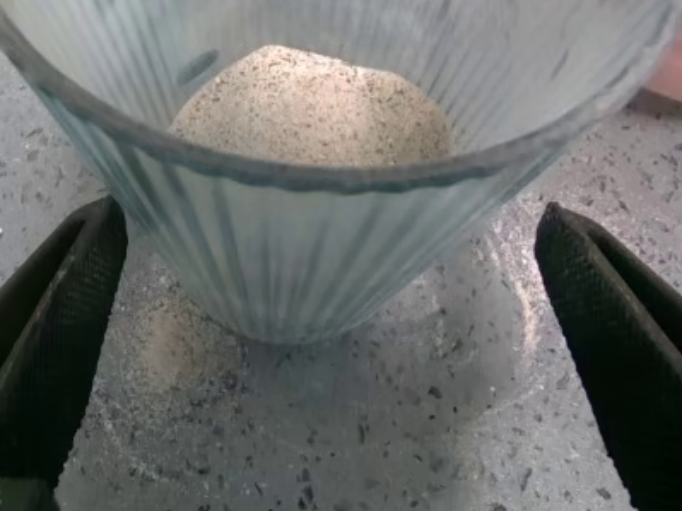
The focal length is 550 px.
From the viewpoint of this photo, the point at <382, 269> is 8 centimeters away.
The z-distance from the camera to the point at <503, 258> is 17 centimeters.
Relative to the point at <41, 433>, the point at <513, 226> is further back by 9 centimeters.
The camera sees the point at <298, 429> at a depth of 14 centimeters.
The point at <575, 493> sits 15 centimeters from the camera.
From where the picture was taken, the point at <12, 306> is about 8 centimeters away.
